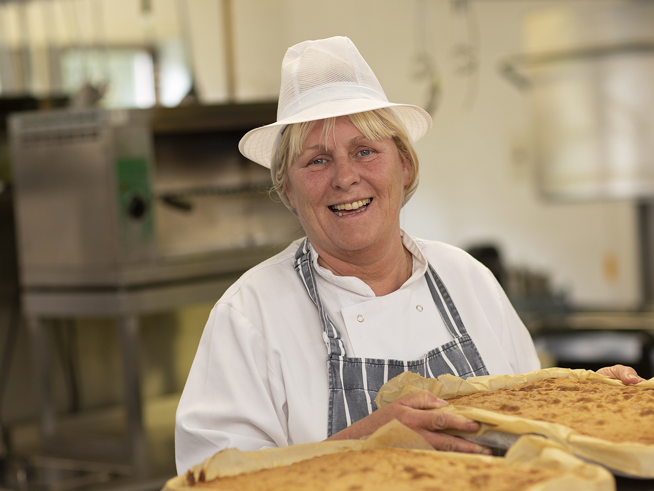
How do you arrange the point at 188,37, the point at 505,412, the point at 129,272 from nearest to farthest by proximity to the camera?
1. the point at 505,412
2. the point at 129,272
3. the point at 188,37

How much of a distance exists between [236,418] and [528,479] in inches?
24.0

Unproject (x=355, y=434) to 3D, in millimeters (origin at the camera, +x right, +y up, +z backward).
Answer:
(40, -267, -1362)

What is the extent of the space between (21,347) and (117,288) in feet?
2.32

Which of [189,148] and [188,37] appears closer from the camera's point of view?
[189,148]

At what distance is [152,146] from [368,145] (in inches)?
51.7

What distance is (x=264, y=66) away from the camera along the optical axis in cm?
608

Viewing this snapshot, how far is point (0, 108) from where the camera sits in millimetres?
3355

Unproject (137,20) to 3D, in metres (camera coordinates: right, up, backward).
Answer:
(-1.08, 1.29, -5.54)

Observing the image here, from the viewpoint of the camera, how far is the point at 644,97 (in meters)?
5.43

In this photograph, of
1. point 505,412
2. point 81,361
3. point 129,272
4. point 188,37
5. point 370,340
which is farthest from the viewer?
point 188,37

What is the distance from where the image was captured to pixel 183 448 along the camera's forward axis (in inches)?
59.1

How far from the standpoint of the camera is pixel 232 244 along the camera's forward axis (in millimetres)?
3101

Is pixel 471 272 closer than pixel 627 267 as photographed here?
Yes

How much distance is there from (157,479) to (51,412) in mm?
499

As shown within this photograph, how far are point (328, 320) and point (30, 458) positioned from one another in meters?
1.59

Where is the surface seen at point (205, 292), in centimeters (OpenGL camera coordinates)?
(-37, -14, -292)

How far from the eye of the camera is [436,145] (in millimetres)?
6727

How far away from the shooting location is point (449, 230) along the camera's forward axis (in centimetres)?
689

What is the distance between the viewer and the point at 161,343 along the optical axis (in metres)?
3.29

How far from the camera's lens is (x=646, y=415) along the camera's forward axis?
1204 millimetres

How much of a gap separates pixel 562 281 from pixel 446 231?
0.88 m

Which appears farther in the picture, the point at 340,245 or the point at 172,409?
the point at 172,409
